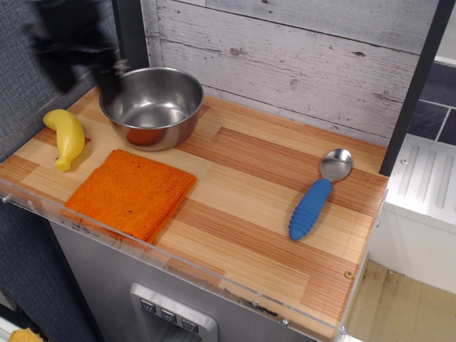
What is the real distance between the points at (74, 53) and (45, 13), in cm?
4.6
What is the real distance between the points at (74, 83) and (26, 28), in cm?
6.7
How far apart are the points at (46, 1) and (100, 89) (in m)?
0.086
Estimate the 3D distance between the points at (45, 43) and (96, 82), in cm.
6.6
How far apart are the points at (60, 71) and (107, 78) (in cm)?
6.9
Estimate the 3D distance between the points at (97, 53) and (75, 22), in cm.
3.1
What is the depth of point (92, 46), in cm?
36.9
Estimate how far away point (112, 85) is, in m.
0.412
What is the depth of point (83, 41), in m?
0.376
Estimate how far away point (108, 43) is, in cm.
37.0
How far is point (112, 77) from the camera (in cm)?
39.5
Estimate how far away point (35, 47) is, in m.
0.406
